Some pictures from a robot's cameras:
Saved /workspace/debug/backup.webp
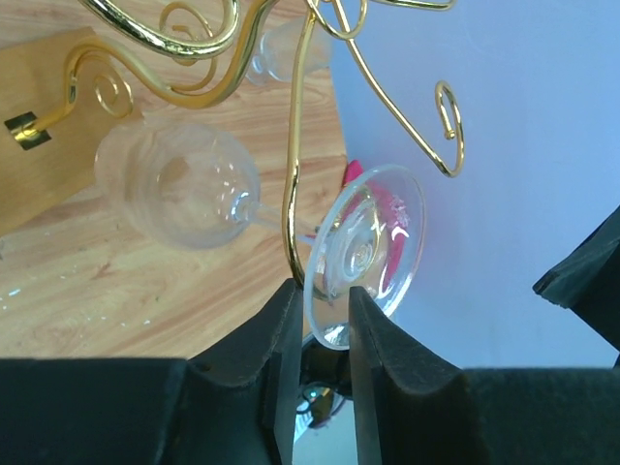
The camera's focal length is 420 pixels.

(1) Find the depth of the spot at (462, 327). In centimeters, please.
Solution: The camera is 83.8 centimetres from the spot at (462, 327).
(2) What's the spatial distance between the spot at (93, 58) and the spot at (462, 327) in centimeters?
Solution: Looks like 76.7 centimetres.
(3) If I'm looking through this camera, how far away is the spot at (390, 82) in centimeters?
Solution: Estimated at 78.2 centimetres.
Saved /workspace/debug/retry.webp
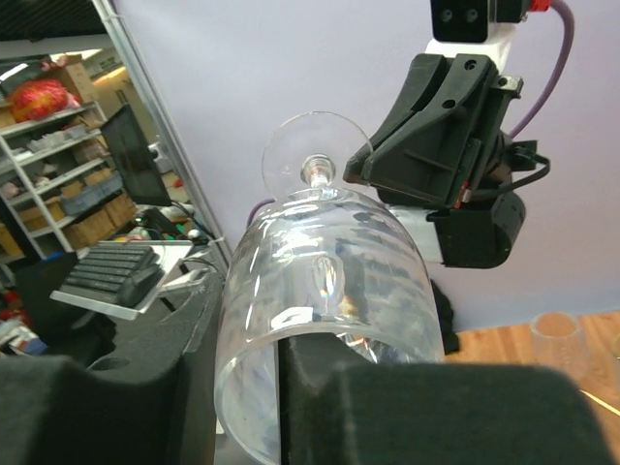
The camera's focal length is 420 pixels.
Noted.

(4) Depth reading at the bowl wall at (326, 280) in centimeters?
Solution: Its depth is about 10.6 centimetres.
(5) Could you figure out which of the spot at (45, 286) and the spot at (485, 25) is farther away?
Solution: Probably the spot at (45, 286).
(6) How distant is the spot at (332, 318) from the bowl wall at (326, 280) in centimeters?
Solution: I'd say 1.3 centimetres.
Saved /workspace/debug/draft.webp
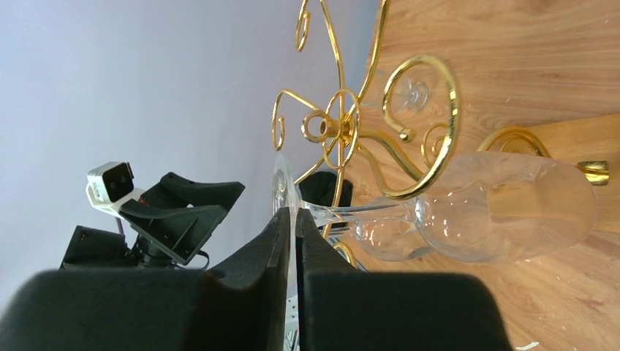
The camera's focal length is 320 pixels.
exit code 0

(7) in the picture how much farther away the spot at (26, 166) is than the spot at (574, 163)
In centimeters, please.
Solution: Roughly 33.3 centimetres.
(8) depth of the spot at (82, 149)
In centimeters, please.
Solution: Approximately 70.2 centimetres.
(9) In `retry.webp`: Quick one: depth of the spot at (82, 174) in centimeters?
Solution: It's roughly 412.4 centimetres from the lens.
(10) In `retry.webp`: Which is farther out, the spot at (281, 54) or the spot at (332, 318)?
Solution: Farther: the spot at (281, 54)
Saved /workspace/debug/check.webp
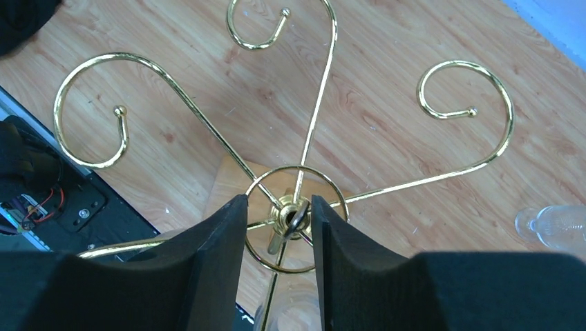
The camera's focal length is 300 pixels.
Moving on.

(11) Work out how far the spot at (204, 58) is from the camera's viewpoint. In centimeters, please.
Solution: About 48.9 centimetres.
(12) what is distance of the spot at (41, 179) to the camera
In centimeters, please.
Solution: Its depth is about 40.3 centimetres.
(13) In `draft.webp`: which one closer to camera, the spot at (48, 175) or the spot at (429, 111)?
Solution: The spot at (429, 111), it seems.
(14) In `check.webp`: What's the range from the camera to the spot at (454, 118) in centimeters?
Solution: It's roughly 50.8 centimetres from the lens.
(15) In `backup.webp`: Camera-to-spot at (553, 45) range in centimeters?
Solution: Somewhere near 62.7 centimetres.
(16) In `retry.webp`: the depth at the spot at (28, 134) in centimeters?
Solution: Around 390.8 centimetres.
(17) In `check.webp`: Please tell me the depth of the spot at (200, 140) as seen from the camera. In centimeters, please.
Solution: Somewhere near 47.3 centimetres.
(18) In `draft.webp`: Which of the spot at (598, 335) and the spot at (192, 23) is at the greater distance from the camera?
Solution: The spot at (192, 23), I'd say.
